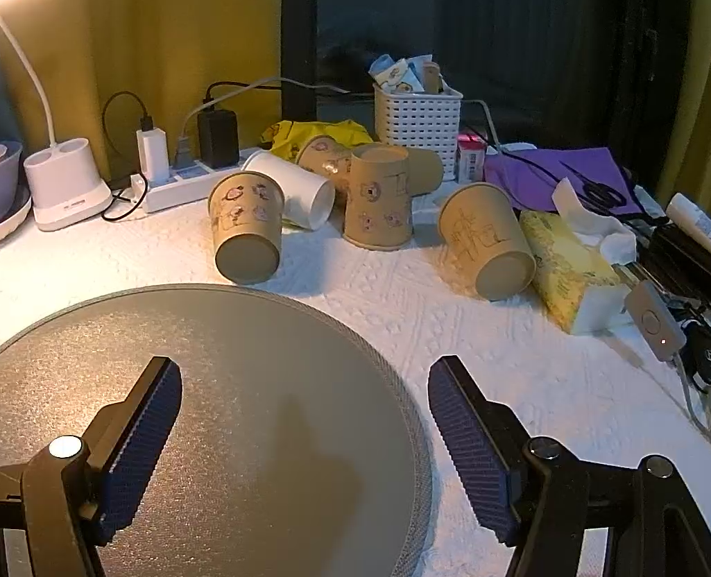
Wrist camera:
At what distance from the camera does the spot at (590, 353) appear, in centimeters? 28.9
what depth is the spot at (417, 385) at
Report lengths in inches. 10.5
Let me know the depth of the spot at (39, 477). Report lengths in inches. 2.3
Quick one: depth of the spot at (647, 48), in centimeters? 70.3
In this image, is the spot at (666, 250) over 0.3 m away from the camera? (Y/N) Y
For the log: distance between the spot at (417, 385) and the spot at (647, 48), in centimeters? 98.6
